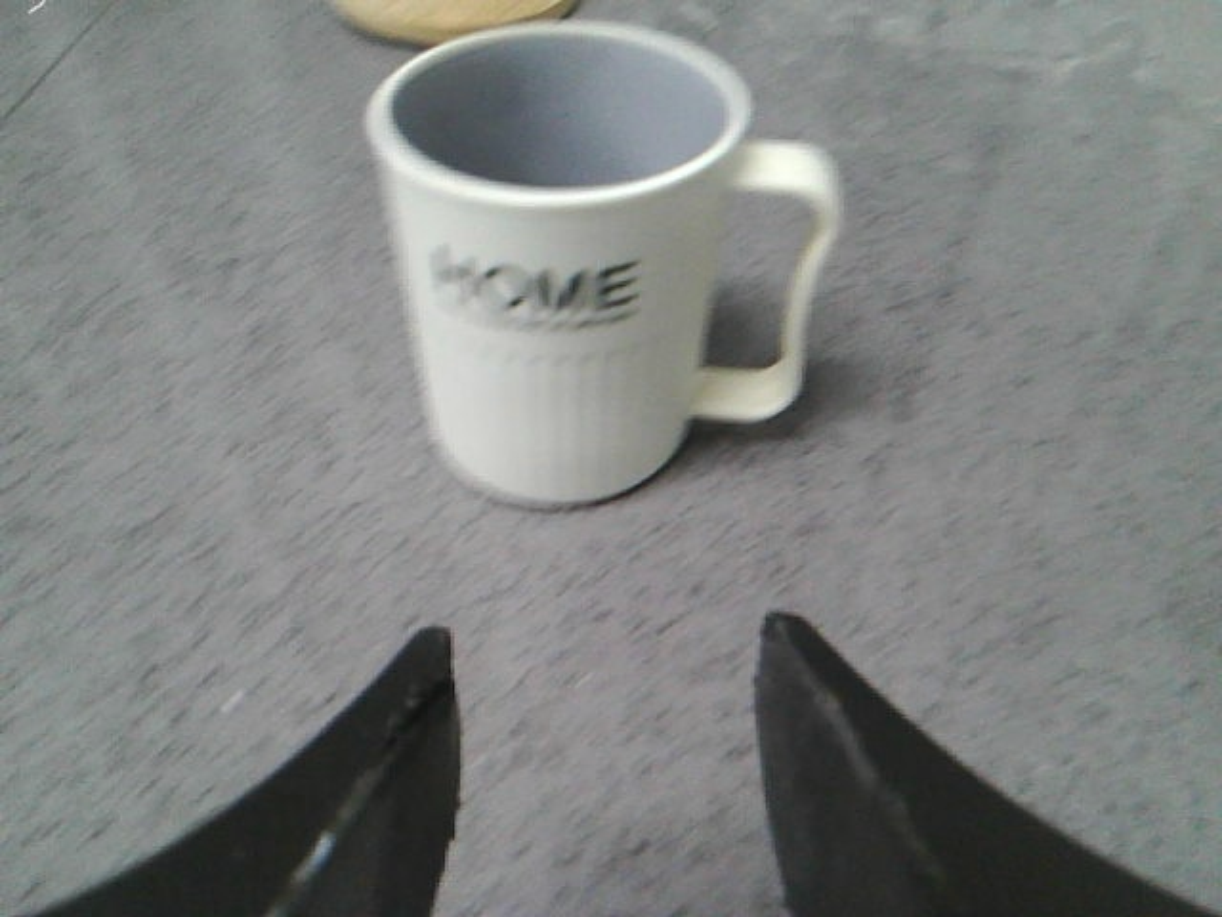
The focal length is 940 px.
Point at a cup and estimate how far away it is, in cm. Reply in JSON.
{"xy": [562, 163], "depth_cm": 26.3}
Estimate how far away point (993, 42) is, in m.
0.470
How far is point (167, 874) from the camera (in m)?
0.066
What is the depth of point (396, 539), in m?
0.249
